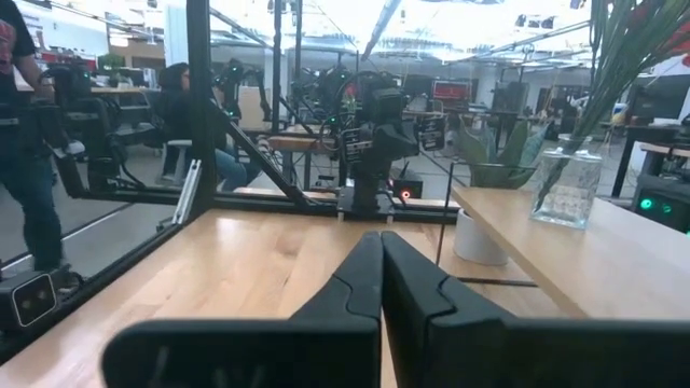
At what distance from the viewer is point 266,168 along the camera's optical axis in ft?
2.41

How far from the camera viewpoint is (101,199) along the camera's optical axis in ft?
2.49

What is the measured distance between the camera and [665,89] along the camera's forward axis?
348.2 centimetres

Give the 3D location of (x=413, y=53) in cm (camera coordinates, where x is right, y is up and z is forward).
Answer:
(73.0, 149.0, 369.6)

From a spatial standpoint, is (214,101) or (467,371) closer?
(467,371)

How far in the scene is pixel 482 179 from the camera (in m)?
0.54

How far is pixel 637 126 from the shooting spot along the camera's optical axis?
351.4cm

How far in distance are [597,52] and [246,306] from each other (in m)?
0.47

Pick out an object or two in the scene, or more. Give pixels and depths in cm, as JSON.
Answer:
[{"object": "table", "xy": [140, 293], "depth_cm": 43.7}]

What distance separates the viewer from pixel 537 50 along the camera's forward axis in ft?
12.81

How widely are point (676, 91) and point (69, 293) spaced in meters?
4.87

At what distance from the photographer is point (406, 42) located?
11.988 feet

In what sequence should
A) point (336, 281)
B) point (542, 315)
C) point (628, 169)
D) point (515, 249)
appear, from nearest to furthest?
point (336, 281), point (515, 249), point (542, 315), point (628, 169)

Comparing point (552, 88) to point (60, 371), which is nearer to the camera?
point (60, 371)

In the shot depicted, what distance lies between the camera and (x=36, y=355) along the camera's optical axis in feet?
1.08

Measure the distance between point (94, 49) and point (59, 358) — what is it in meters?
4.37

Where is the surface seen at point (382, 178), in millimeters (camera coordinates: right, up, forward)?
(80, 31, 749)

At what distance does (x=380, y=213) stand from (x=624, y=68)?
48.7 centimetres
